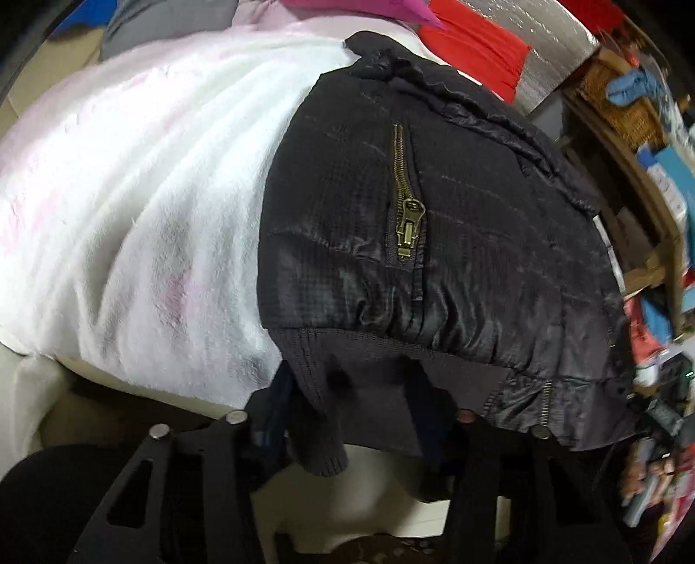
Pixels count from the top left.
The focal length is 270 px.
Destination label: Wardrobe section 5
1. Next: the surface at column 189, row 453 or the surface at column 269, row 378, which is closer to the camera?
The surface at column 189, row 453
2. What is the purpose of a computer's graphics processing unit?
A graphics processing unit performs many calculations in parallel, chiefly to render images for display.
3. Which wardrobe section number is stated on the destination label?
The destination label states wardrobe section 5.
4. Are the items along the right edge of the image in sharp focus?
No, the items along the right edge appear blurred.
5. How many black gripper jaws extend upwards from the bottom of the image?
Two black gripper jaws extend upwards from the bottom of the image.
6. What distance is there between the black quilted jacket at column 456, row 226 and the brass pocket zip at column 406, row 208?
32mm
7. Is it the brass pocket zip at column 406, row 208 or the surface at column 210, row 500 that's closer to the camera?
The surface at column 210, row 500
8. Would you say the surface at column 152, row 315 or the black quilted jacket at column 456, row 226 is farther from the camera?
The black quilted jacket at column 456, row 226
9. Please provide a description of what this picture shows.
A black quilted jacket with zips lies on a white, bed-like surface, with colourful cushions behind it, a cluttered wooden shelf to the right and a black gripper in the foreground.
